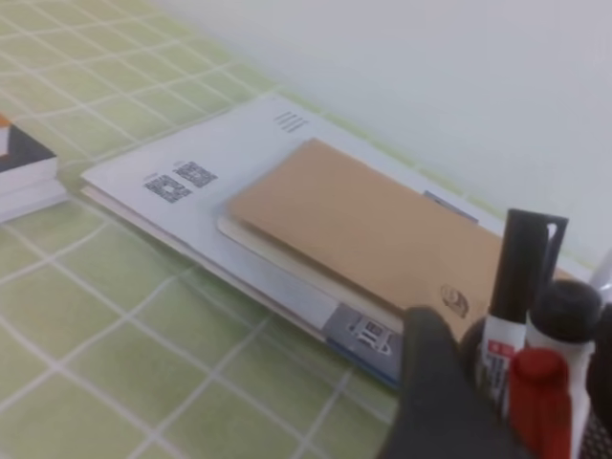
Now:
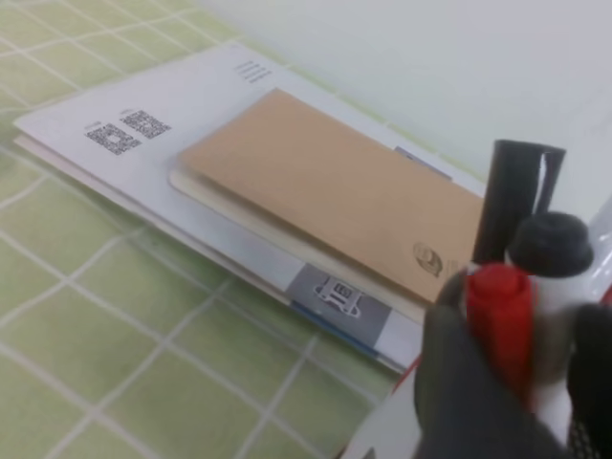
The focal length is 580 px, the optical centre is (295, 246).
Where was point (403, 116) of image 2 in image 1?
[431, 160]
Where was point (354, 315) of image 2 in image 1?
[384, 352]
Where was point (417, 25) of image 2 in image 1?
[444, 76]
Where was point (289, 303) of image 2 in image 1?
[324, 340]
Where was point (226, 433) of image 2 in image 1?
[268, 458]
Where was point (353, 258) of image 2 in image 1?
[383, 299]
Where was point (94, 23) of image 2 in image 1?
[147, 78]
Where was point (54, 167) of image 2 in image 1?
[114, 214]
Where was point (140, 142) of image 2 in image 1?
[190, 191]
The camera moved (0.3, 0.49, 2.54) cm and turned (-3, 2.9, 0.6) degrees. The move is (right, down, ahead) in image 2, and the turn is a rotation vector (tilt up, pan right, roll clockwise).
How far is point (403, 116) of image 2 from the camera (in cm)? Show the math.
Match in image 1: (431, 160)
Lens distortion: small
Without the rotation = (431, 160) rotated by (3, -2.9, -0.6) degrees = (400, 128)
Parallax in y = 128 - 116 = 12 px
Pixels from centre = 128 - 246 = -118 px
Depth = (focal length * move down - pixels from centre * move ahead) / parallax = (580 * 0.49 - (-118) * 2.54) / 12 = (284.2 - (-299.72)) / 12 = 583.92 / 12 = 48.7 cm
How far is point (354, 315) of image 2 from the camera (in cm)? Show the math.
Match in image 1: (384, 352)
Lens distortion: small
Without the rotation = (384, 352) rotated by (3, -2.9, -0.6) degrees = (354, 320)
Parallax in y = 320 - 315 = 5 px, too small to triangulate
Depth ≈ 24.8 cm
